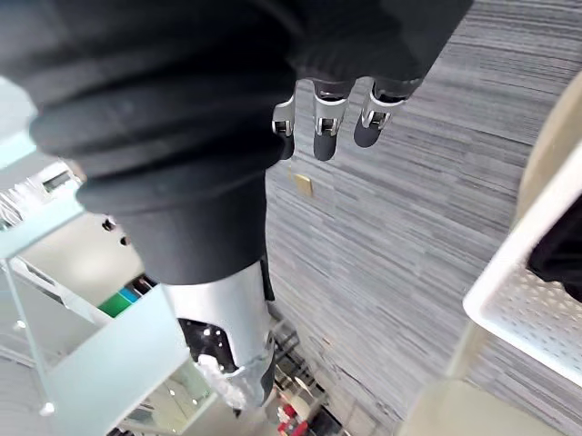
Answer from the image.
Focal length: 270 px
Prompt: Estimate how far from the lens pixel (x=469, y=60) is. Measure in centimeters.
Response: 60.4

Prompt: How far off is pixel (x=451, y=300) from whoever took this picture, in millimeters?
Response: 1128

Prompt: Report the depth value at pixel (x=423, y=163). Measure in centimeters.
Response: 83.4

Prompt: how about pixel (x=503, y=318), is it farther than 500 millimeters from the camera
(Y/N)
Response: N

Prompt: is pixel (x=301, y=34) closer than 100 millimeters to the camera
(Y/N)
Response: Y

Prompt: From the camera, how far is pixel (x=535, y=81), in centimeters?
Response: 55.1

